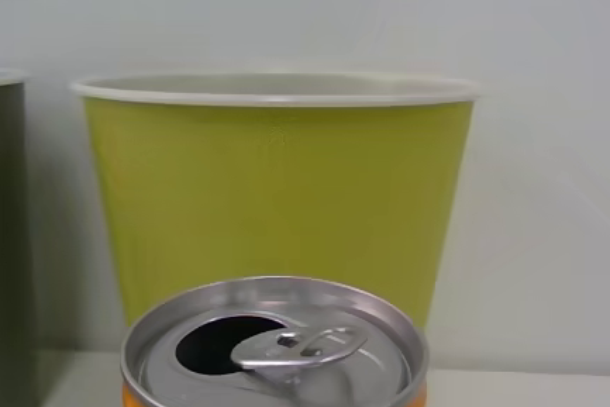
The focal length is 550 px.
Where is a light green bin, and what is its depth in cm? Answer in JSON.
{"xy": [182, 182], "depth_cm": 21.3}
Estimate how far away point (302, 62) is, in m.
0.37
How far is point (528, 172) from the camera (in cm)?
38.5
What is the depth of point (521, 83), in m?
0.36
